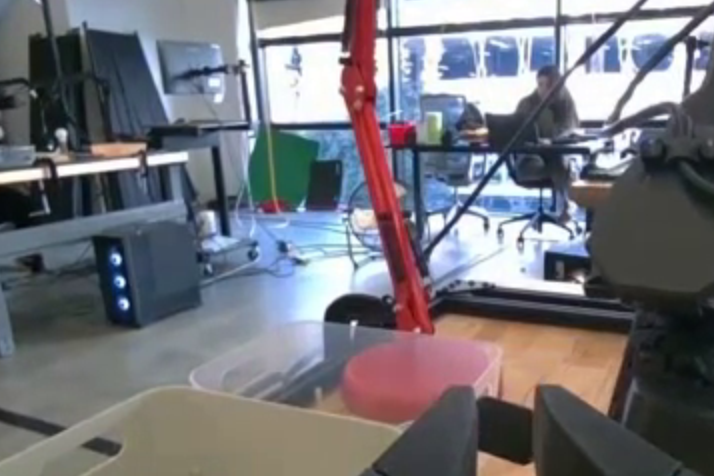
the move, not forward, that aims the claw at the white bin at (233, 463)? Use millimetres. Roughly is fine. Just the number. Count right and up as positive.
[-151, -184]

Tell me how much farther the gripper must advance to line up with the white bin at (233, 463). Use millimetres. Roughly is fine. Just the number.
264

